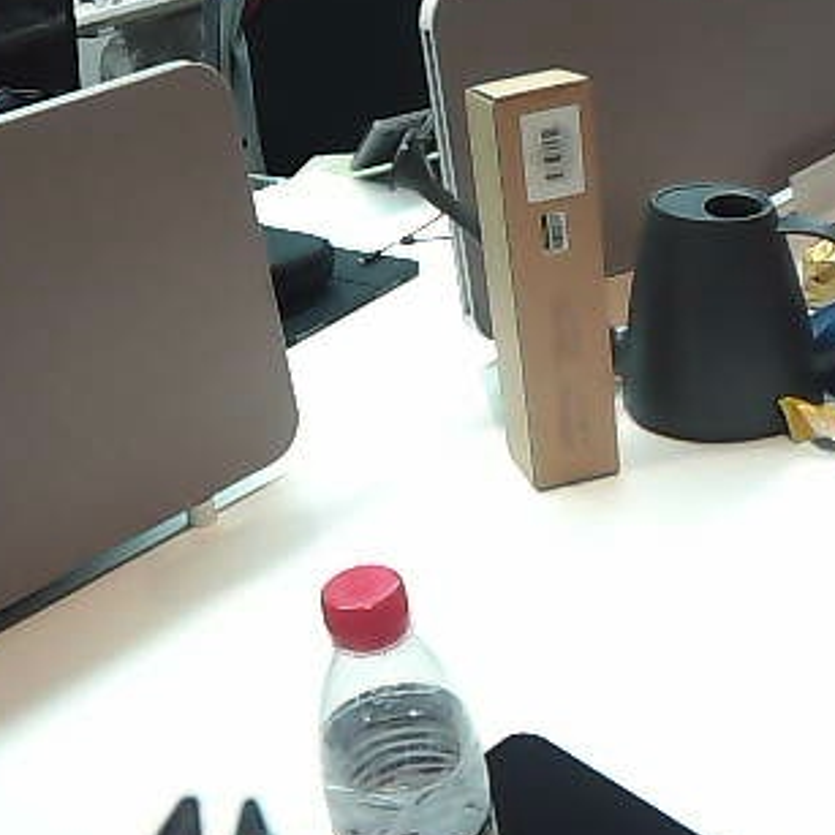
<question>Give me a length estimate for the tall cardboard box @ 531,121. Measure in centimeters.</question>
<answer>Approximately 30 centimeters.</answer>
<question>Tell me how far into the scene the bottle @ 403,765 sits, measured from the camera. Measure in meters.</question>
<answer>Depth: 0.44 meters.</answer>
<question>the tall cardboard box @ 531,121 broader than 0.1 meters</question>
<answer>no</answer>
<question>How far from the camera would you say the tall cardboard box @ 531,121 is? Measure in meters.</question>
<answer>It's 0.81 meters away.</answer>
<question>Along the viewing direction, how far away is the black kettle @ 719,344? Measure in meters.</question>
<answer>Maybe 0.91 meters.</answer>
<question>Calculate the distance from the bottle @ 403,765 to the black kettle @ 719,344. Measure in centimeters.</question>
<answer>That's roughly 56 centimeters.</answer>
